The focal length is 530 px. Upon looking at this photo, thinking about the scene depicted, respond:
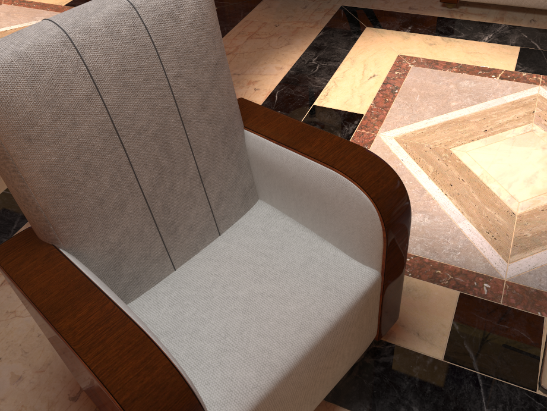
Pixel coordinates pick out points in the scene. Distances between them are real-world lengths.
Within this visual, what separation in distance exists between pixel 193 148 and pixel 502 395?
1.01m

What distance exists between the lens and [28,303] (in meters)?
1.03

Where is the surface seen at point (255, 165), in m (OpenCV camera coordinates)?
(-0.05, -0.11, 1.37)

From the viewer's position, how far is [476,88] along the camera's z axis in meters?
2.37

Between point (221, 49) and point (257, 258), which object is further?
point (257, 258)

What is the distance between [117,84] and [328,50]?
75.1 inches

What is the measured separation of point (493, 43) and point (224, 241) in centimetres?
203

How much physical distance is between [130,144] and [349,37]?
80.0 inches

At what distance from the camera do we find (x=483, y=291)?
161 centimetres

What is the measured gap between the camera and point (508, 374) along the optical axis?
142 centimetres

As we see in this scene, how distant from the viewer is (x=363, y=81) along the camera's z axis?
249 centimetres

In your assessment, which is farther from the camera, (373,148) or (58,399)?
(373,148)

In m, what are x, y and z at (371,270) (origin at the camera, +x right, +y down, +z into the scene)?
(0.23, 0.15, 1.26)

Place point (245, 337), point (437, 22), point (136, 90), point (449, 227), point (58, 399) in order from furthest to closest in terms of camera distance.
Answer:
1. point (437, 22)
2. point (449, 227)
3. point (58, 399)
4. point (245, 337)
5. point (136, 90)

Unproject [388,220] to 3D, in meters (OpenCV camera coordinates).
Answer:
(0.25, 0.03, 1.16)

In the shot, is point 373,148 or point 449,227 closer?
point 449,227

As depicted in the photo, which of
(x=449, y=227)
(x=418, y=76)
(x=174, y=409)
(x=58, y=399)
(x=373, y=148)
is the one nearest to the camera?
(x=174, y=409)

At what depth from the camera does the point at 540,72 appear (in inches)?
95.4

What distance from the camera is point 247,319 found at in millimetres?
1156

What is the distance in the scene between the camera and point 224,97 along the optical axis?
122 cm

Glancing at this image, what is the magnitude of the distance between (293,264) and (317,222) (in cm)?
13

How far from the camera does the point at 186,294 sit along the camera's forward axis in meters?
1.22
